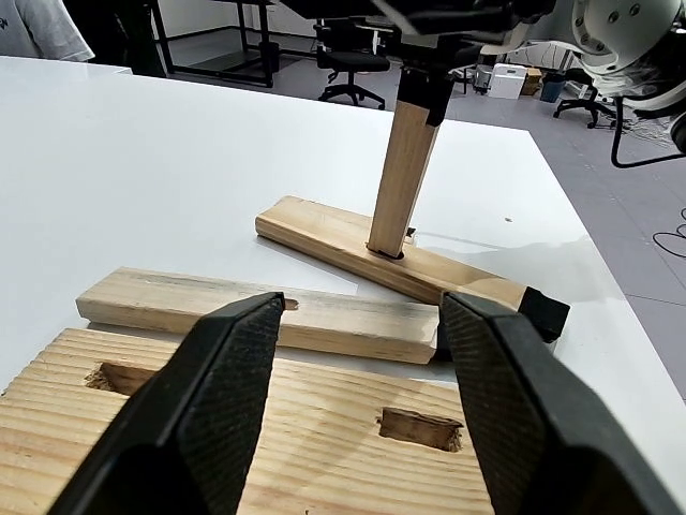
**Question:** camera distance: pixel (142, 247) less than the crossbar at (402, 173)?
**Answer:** No.

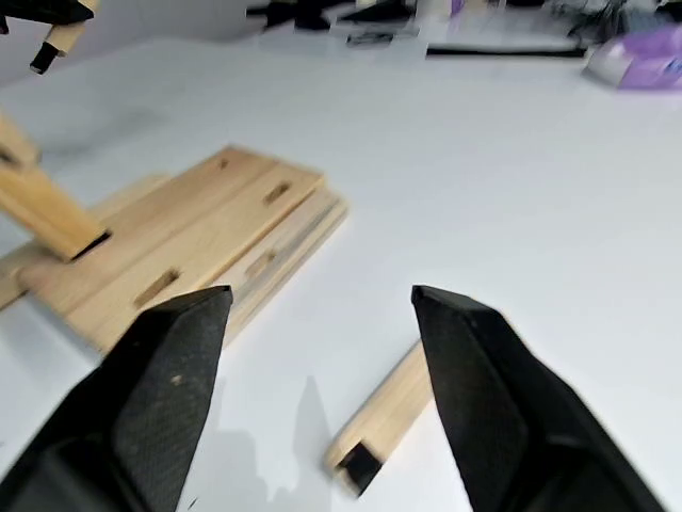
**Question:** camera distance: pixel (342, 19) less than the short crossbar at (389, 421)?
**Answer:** No.

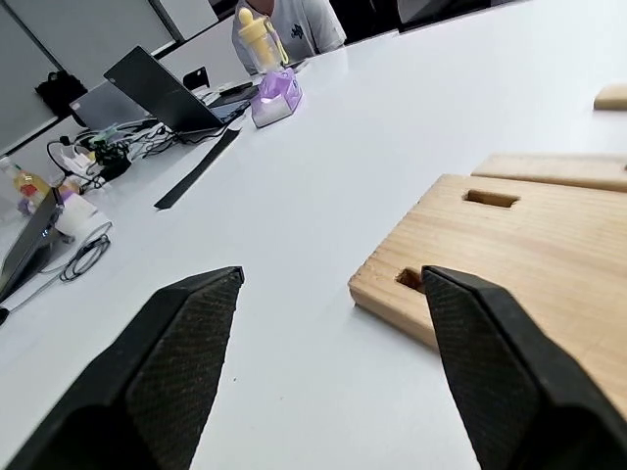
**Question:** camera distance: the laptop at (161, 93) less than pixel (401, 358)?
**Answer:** No.

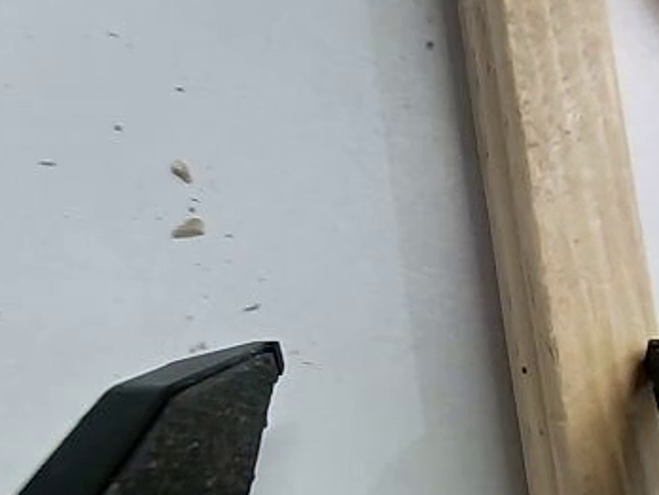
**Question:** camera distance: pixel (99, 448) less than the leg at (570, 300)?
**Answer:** Yes.

